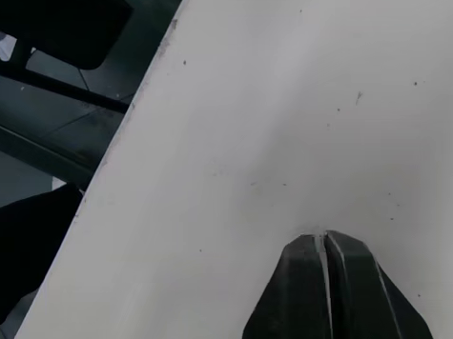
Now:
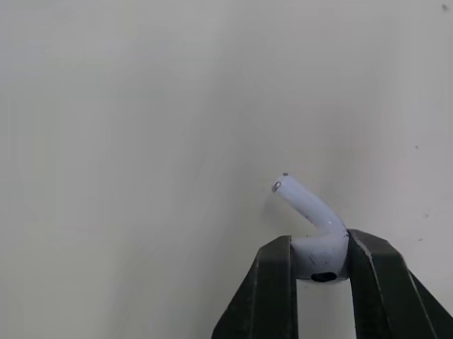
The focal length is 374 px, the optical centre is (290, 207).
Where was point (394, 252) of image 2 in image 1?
on the gripper
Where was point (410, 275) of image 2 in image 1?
on the gripper
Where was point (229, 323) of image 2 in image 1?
on the gripper
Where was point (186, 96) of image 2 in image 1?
hidden
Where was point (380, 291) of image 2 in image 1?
on the gripper
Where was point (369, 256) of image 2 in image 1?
on the gripper
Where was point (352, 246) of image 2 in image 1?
on the gripper
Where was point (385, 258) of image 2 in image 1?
on the gripper
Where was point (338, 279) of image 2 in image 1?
on the gripper
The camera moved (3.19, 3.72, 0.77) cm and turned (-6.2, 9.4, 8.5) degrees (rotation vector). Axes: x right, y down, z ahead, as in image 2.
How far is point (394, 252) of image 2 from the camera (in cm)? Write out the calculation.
Same point in image 1: it moves with the camera, so can't triangulate
Estimated depth ≈ 7.8 cm
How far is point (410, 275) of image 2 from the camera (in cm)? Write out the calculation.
Same point in image 1: it moves with the camera, so can't triangulate
Estimated depth ≈ 7.3 cm
